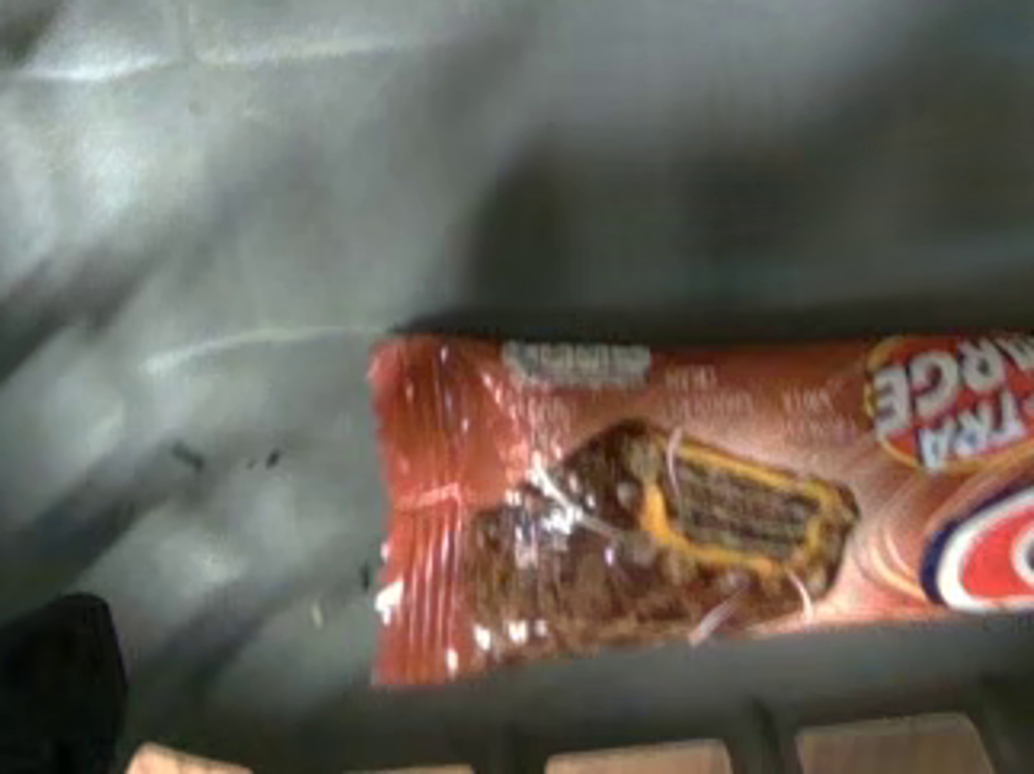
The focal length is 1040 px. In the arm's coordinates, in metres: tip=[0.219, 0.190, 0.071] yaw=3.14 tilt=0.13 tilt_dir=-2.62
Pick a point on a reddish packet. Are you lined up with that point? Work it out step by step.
Reddish packet: at (657, 494)
Spot straight below the gripper: (563, 430)
Gap right in the picture ≈ 0.012 m
Gap up in the picture ≈ -0.008 m
Picture right, in the arm's axes = (cos(yaw), sin(yaw)) = (cos(3.14), sin(3.14)) = (-1.000, 0.002)
Picture up, in the arm's axes = (-sin(yaw), cos(yaw)) = (-0.002, -1.000)
Move = gap right × picture right + gap up × picture up = 0.012 × (-1.000, 0.002) + (-0.008) × (-0.002, -1.000) = (-0.012, 0.008) m
Goal = tip + move = (0.219, 0.190) + (-0.012, 0.008) = (0.207, 0.198) m
Distance to move = √((-0.012)² + 0.008²) = 0.014 m
Lined up (within 0.02 m)? 0.014 < 0.02, so yes
